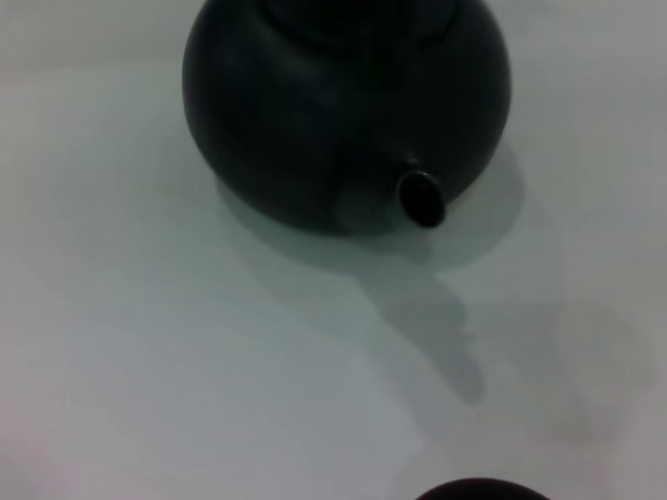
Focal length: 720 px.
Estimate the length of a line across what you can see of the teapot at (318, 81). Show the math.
Actual size ≈ 12.9 cm
Opposite edges: (182, 81), (509, 81)
Size in pixels = 509 − 182 = 327 px
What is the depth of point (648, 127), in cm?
37.3
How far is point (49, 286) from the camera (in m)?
0.291
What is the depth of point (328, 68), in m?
0.253
